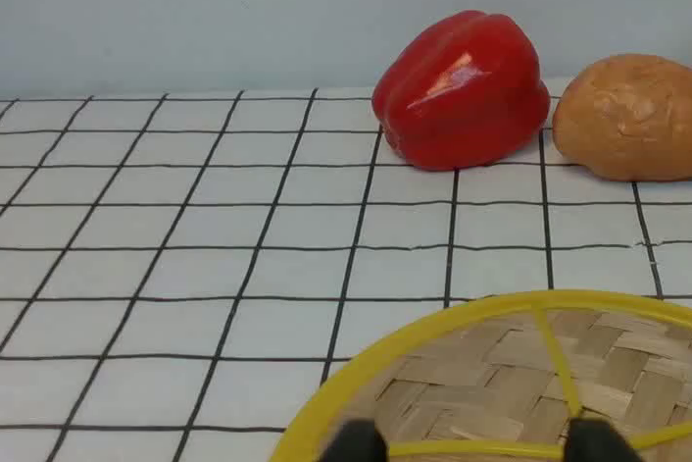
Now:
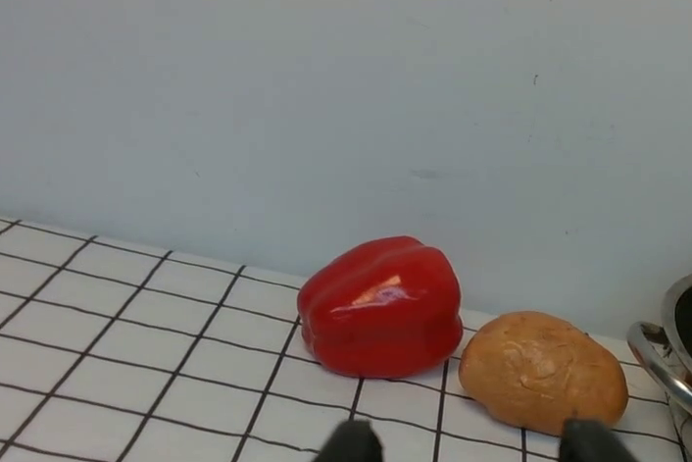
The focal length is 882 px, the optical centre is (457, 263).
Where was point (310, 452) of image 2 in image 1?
[420, 249]
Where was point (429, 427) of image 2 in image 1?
[535, 201]
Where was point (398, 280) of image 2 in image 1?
[468, 57]
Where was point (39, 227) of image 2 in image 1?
[112, 97]
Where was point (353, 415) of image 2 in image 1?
[455, 206]
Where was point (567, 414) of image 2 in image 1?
[675, 153]
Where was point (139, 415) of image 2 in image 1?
[249, 249]
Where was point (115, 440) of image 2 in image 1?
[232, 276]
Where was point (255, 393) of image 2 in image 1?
[354, 207]
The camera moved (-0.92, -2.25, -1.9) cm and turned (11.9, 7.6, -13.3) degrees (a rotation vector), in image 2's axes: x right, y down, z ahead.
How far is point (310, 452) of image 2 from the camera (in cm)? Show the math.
Same point in image 1: (420, 249)
Lens distortion: small
With the camera's turn undone = (420, 249) rotated by (-11.9, -7.6, 13.3) degrees = (283, 412)
Parallax in y = 412 − 452 = -40 px
Pixels from centre = 412 − 263 = 149 px
Depth = (focal length × move down − pixels from centre × move ahead) ÷ parallax = (882 × (-2.25) − 149 × (-1.9)) ÷ (-40) = (-1984.5 − (-283.1)) ÷ (-40) = -1701.4 ÷ (-40) = 42.5 cm
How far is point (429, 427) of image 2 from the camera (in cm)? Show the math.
Same point in image 1: (535, 201)
Lens distortion: small
With the camera's turn undone = (535, 201) rotated by (-11.9, -7.6, 13.3) degrees = (409, 390)
Parallax in y = 390 − 427 = -37 px
Pixels from centre = 390 − 263 = 127 px
Depth = (focal length × move down − pixels from centre × move ahead) ÷ parallax = (882 × (-2.25) − 127 × (-1.9)) ÷ (-37) = (-1984.5 − (-241.3)) ÷ (-37) = -1743.2 ÷ (-37) = 47.1 cm
